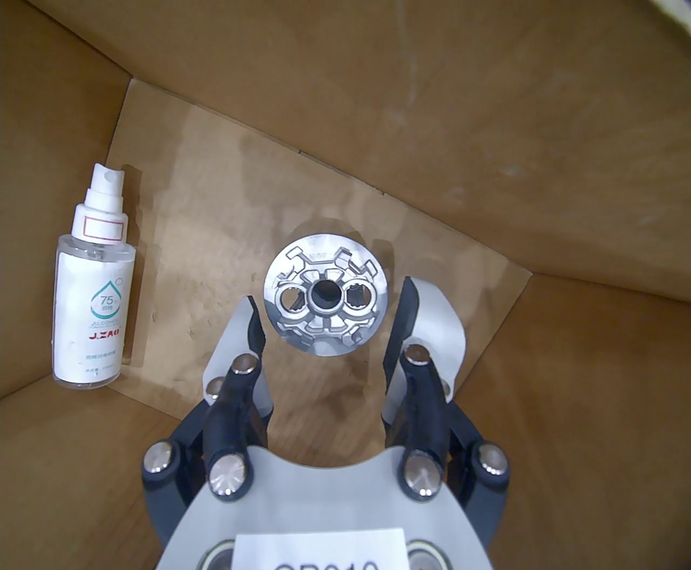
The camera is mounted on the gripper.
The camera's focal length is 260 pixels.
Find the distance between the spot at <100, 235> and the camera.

14.5 centimeters

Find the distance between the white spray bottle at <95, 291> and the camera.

14.9 centimeters

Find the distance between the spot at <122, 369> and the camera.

19.1 centimeters

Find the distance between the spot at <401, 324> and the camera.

10.1 centimeters

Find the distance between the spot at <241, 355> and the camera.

8.8 centimeters

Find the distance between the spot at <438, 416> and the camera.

6.7 centimeters

